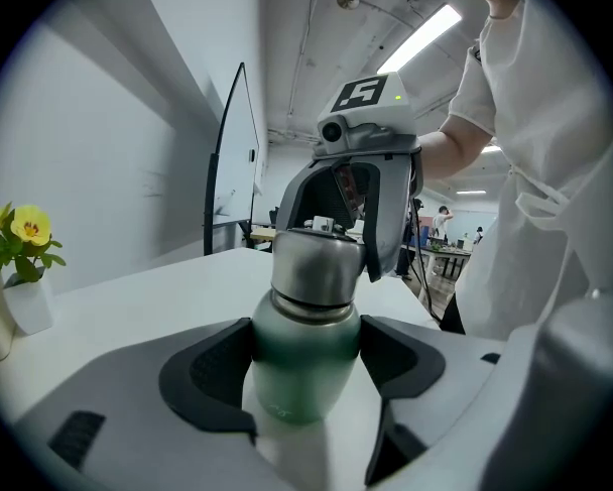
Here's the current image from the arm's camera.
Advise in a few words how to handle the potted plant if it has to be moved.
Lift it upright by the pot.
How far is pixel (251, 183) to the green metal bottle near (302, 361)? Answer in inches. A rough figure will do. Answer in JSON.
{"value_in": 66}
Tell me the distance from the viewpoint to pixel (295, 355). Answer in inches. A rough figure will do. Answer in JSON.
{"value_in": 3}
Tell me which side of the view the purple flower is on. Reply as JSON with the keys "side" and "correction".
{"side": "left", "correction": "The flower is yellow, not purple."}
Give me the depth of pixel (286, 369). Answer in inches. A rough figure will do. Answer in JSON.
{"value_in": 3}
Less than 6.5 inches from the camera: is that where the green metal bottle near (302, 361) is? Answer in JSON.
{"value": true}
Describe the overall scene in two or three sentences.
Two grippers are holding a bottle over a white table, one at its body and the other at its top. A person in a white top stands on the right, and a potted plant sits on the left. Behind them is a bright indoor workspace with ceiling lights, a large screen or board, and more people and tables in the distance.
